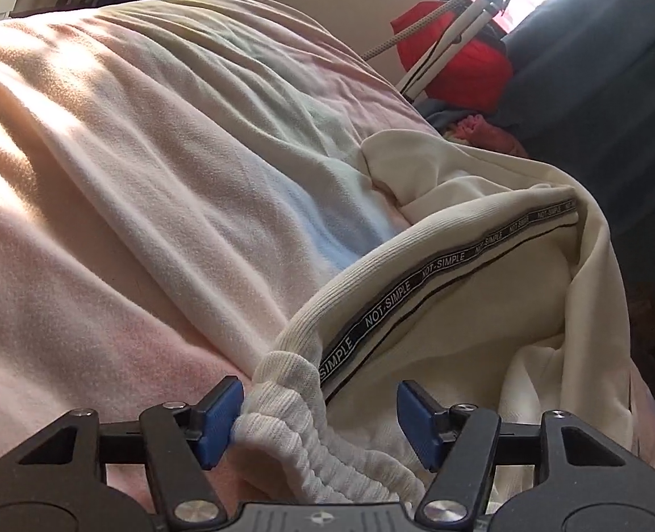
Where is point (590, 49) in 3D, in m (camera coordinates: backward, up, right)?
(-1.194, 0.822, 0.976)

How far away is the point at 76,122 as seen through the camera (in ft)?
0.604

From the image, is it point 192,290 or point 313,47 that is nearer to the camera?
point 192,290

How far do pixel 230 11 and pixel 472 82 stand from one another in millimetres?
984

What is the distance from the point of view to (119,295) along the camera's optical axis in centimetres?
14.8

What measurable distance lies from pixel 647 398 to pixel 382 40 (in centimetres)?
149.3

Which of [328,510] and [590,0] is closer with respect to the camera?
[328,510]

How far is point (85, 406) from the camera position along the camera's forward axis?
0.395ft

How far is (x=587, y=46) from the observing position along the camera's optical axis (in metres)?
1.192

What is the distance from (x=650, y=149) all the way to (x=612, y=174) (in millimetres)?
218

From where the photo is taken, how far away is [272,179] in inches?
10.36

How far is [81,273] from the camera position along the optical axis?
0.140m

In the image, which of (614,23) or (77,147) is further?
(614,23)

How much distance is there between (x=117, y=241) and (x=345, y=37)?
1.628 metres

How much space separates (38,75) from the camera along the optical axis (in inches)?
7.12

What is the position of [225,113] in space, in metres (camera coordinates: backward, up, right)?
(-0.287, 0.111, -0.074)

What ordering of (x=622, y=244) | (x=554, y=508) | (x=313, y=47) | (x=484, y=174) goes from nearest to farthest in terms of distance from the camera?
(x=554, y=508)
(x=484, y=174)
(x=313, y=47)
(x=622, y=244)

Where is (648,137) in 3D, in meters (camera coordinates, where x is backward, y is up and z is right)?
(-1.288, 0.542, 1.300)

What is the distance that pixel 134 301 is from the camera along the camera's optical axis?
0.510ft

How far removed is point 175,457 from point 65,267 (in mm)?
101

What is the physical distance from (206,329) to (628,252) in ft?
6.531

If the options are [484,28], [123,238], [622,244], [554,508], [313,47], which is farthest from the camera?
[622,244]

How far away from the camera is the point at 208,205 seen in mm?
222
